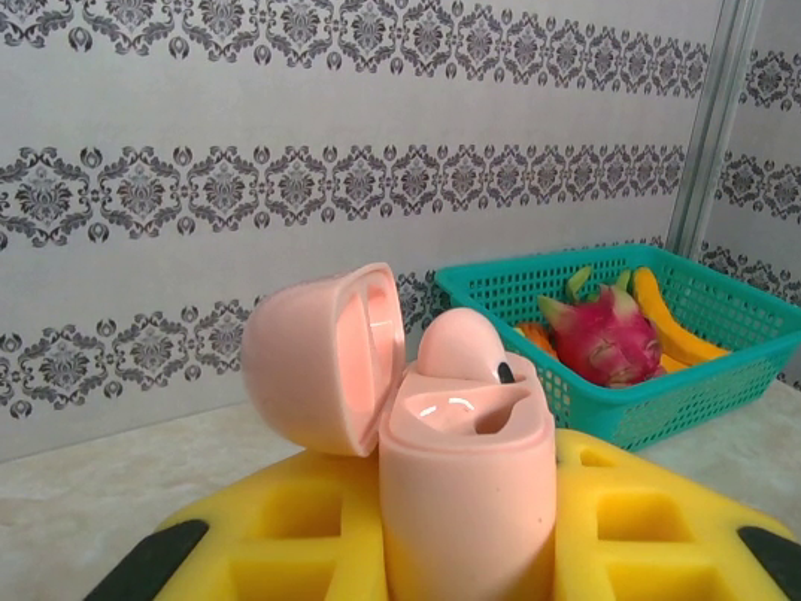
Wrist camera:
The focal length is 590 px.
To move the view from the lid over to the pale pink earbud seen at (463,348), should the frame pan left or right?
[A] right [B] left
A
To slide the pale pink earbud seen at (463,348) away from the lid, which way should I push it, right or left, from the camera's view?
[A] left [B] right
B
